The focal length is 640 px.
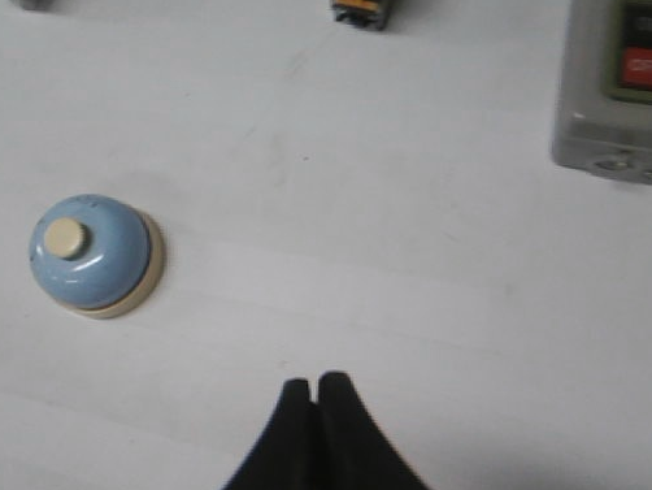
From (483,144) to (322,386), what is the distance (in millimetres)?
257

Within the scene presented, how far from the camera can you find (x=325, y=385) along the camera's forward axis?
0.109 m

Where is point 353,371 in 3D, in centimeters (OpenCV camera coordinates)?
(1.4, 6.2, 31.2)

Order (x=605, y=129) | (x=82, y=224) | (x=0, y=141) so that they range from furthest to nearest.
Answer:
(x=0, y=141)
(x=82, y=224)
(x=605, y=129)

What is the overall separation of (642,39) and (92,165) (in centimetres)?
28.4

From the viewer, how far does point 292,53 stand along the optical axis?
0.367 m

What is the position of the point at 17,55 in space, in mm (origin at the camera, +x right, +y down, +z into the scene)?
(-187, -115, 388)

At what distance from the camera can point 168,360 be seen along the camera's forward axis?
32.3cm

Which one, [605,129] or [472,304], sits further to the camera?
[472,304]

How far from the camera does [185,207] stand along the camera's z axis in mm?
346

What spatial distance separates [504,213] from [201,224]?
158mm

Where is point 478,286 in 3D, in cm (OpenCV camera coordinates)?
(7.5, 2.1, 31.8)

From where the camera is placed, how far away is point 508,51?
0.354 metres

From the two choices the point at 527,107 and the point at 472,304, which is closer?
the point at 472,304

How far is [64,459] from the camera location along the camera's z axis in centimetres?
31.4

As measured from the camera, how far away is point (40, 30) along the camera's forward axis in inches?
15.41

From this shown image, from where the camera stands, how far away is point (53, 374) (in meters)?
0.327

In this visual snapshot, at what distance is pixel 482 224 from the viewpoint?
0.327m

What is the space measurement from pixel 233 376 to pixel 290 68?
174mm

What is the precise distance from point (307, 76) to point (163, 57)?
0.286ft

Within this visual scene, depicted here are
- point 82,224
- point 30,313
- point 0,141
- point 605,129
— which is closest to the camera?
point 605,129

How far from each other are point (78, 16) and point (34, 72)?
0.044 meters
